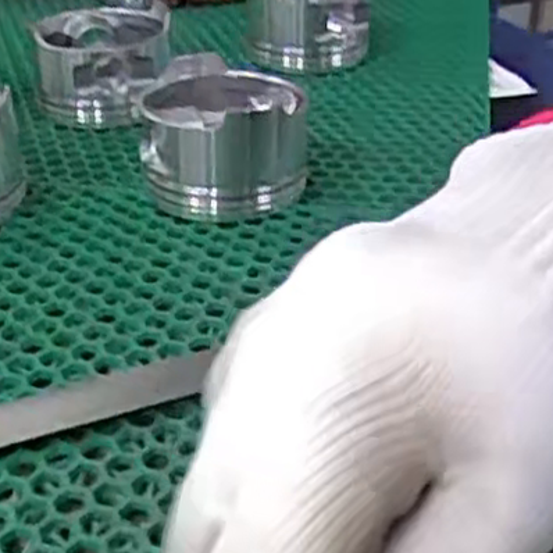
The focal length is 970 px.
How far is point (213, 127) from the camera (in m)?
0.425
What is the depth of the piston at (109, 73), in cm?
54.4
